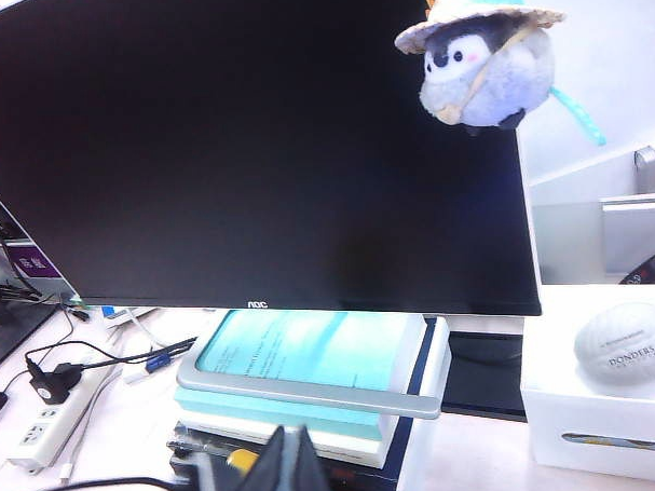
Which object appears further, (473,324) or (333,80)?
(473,324)

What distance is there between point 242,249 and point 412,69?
23.2 cm

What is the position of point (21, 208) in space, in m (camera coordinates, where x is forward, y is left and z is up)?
(0.520, 0.320, 0.038)

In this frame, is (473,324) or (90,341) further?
(90,341)

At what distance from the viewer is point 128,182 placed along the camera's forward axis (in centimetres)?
43.4

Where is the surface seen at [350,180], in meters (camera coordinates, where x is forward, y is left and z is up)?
(0.350, -0.016, 0.046)

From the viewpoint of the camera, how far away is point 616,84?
19.35 inches

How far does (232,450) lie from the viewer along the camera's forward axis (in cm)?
54.1

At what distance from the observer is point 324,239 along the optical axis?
39.9 cm

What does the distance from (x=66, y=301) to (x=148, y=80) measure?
784mm

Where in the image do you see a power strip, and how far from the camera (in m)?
(39, 430), 0.694 m

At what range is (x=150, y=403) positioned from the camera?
71.7cm

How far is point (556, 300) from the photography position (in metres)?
0.455

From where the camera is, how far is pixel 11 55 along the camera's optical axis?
1.242 ft

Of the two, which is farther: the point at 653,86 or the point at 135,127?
the point at 653,86

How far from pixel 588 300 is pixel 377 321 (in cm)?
21.1

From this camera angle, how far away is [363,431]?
46.2 centimetres

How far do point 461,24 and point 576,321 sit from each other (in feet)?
1.042
